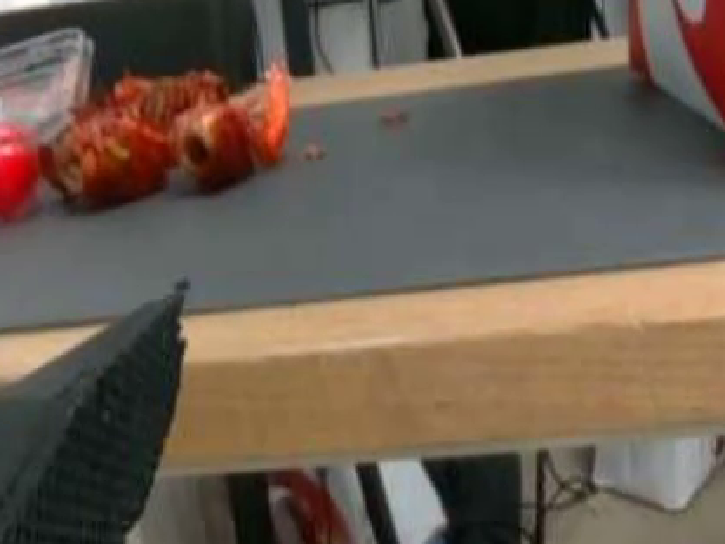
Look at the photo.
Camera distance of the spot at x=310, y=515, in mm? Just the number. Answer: 1233
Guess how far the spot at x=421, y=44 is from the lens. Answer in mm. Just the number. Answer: 2620
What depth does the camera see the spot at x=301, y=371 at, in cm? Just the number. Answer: 20.9
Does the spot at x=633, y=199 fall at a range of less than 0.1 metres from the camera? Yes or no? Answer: no
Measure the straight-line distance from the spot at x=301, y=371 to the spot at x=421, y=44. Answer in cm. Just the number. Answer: 248.0
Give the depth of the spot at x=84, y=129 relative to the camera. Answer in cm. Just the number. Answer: 39.5
